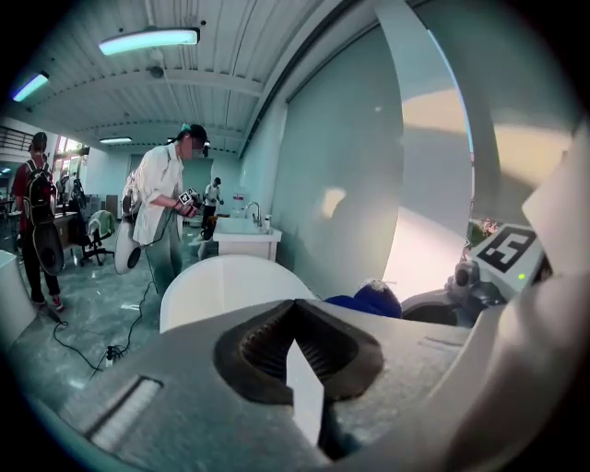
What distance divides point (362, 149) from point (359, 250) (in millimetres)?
551

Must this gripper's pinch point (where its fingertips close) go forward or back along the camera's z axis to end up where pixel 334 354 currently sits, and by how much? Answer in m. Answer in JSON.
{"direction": "back", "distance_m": 0.048}

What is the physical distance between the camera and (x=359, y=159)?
678 mm

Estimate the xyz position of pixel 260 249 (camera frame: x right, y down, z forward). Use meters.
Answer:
(-0.276, 0.121, 1.082)

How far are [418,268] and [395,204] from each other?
0.328 m

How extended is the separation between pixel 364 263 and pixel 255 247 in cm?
77.5

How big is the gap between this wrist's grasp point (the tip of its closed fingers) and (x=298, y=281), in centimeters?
74.7

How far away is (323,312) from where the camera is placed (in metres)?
0.082

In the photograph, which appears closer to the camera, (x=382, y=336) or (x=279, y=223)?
(x=382, y=336)

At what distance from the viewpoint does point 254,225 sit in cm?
137.0

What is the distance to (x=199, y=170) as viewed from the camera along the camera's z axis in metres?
3.888

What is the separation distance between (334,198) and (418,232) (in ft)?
1.929

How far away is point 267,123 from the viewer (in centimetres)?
179.5

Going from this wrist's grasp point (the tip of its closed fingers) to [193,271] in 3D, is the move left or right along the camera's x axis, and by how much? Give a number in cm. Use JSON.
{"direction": "left", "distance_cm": 55.5}

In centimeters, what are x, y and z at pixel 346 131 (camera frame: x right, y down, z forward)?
(33.0, -66.6, 74.8)

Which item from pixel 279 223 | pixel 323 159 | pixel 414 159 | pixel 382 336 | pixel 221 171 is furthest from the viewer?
pixel 221 171

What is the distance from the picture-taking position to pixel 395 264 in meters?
0.354

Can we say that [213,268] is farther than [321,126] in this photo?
No

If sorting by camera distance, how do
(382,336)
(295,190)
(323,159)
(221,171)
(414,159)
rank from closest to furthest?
(382,336), (414,159), (323,159), (295,190), (221,171)

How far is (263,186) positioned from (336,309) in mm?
1832

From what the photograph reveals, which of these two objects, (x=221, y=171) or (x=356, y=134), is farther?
(x=221, y=171)

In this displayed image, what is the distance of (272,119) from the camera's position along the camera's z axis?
1.609m

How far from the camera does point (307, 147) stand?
1118mm

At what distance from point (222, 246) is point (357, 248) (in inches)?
34.57

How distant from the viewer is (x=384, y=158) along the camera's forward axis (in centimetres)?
54.9

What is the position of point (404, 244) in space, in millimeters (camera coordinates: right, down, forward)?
(310, 30, 336)

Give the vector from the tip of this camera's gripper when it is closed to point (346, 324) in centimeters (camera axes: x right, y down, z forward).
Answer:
(1.9, -0.5, -4.5)
